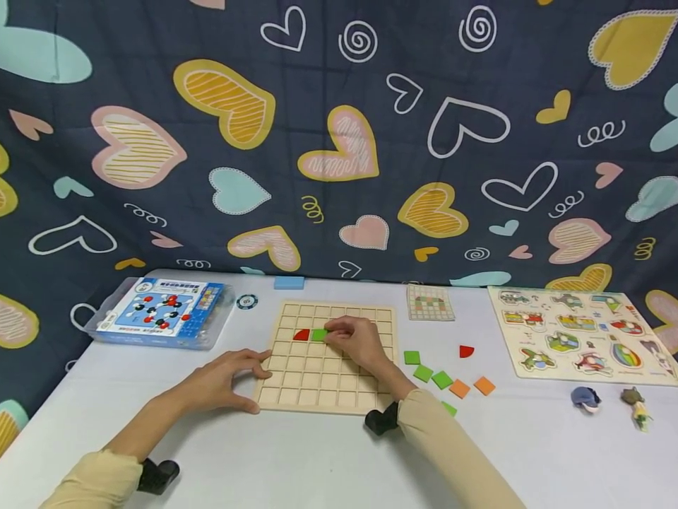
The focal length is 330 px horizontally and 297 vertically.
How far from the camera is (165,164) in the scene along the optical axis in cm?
51.9

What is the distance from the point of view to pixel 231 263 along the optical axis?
2.258ft

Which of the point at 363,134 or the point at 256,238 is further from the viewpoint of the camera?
the point at 256,238

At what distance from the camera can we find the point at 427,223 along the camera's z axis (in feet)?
1.882

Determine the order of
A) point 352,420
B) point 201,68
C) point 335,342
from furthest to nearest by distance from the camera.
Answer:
1. point 335,342
2. point 352,420
3. point 201,68

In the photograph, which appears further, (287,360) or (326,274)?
(326,274)

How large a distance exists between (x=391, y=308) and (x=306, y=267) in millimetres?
194

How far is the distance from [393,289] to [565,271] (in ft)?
1.142

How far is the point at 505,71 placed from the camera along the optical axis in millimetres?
388

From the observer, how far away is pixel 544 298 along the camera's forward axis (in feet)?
2.178

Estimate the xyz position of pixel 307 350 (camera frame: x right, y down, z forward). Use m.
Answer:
(-0.052, 0.180, 0.570)

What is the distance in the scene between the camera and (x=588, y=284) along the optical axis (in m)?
0.665

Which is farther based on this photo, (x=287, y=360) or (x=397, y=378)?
(x=287, y=360)

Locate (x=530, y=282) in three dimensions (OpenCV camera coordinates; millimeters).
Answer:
(401, 64, 674)

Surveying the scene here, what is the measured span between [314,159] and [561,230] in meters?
0.441

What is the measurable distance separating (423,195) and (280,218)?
25.1cm

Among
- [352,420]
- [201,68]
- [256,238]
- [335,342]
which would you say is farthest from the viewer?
[256,238]

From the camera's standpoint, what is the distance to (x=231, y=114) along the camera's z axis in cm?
47.3

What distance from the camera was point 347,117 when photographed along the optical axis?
1.506 ft

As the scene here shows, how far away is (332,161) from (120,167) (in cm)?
30.0

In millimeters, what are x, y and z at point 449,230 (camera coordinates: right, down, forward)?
(196, -46, 581)

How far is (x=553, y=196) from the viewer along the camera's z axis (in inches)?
19.85

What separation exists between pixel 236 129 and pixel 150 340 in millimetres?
391
